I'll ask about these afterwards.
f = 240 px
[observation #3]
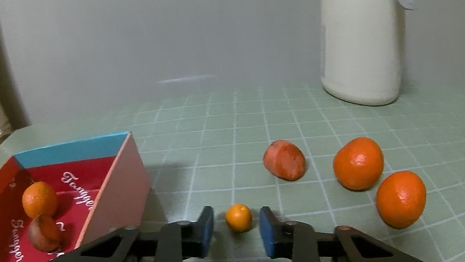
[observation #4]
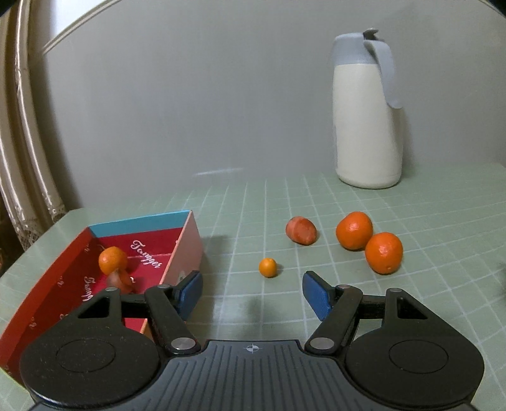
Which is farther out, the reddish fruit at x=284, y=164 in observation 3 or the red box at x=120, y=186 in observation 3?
Depth comparison of the reddish fruit at x=284, y=164 in observation 3 and the red box at x=120, y=186 in observation 3: the farther is the reddish fruit.
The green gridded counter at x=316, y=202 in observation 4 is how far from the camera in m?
The estimated depth of the green gridded counter at x=316, y=202 in observation 4 from the camera is 0.35 m.
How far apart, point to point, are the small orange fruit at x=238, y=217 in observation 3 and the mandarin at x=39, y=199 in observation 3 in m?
As the crow flies, the small orange fruit at x=238, y=217 in observation 3 to the mandarin at x=39, y=199 in observation 3 is 0.18 m.
